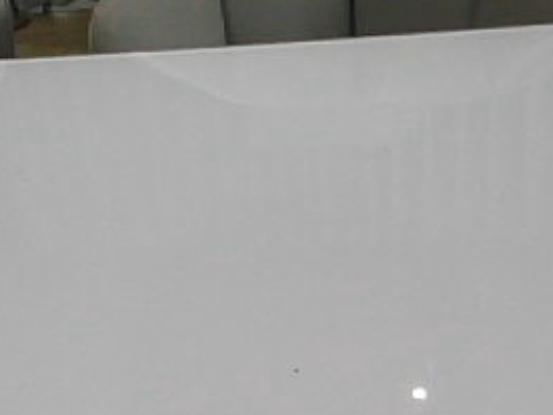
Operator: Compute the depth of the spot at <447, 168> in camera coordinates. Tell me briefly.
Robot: Depth: 63 cm.
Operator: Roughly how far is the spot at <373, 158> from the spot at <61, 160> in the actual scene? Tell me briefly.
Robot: It comes to 21 cm.
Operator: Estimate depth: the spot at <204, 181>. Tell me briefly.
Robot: The depth is 64 cm.
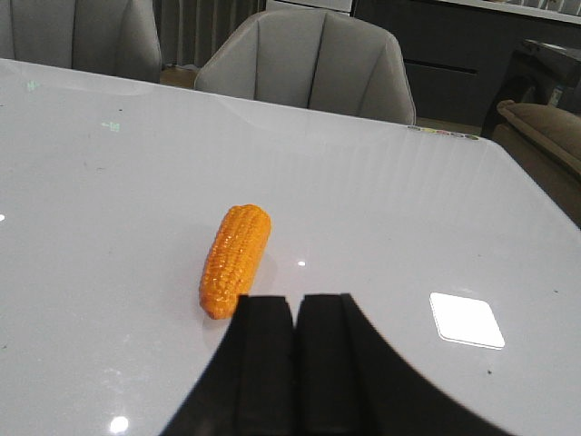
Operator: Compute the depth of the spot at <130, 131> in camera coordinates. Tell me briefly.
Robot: Depth: 66 cm.
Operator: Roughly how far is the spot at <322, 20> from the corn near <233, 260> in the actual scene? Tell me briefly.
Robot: It comes to 83 cm.
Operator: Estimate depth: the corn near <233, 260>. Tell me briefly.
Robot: The depth is 36 cm.
